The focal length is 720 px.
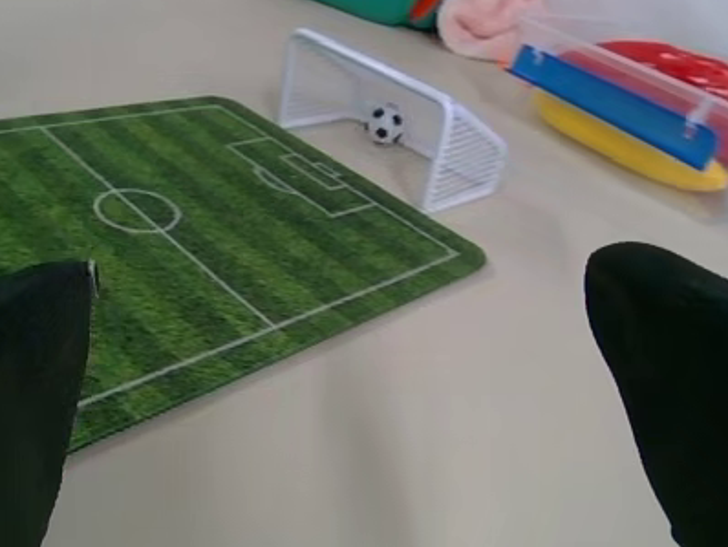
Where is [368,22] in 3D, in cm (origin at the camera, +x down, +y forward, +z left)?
(-23.5, 66.6, -0.4)

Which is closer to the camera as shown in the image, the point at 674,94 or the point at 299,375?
the point at 299,375

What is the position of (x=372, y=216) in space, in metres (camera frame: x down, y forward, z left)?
(-0.026, 0.325, -0.003)

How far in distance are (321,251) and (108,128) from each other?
0.440 feet

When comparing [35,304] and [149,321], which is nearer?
[35,304]

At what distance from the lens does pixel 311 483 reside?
18.8 cm

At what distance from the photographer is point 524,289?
0.990 ft

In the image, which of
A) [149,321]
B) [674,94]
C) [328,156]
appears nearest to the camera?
[149,321]

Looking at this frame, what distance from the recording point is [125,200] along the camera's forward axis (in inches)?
11.35

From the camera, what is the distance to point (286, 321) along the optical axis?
0.802 feet

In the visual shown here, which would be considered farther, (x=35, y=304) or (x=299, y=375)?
(x=299, y=375)

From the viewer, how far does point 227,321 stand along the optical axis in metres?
0.24

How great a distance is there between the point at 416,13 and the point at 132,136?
0.39 metres

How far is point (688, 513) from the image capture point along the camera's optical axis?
0.273 ft

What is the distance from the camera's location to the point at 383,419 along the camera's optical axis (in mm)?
215

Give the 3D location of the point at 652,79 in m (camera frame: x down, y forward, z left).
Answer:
(-0.116, 0.436, -0.172)

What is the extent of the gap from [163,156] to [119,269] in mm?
100

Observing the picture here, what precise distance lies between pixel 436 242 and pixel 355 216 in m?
0.04

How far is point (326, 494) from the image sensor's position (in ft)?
0.61

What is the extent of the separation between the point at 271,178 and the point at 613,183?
219 mm

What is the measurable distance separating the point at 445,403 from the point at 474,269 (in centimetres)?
9.2

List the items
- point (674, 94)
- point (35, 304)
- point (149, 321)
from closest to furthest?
point (35, 304) < point (149, 321) < point (674, 94)

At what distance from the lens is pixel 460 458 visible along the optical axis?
0.682 feet
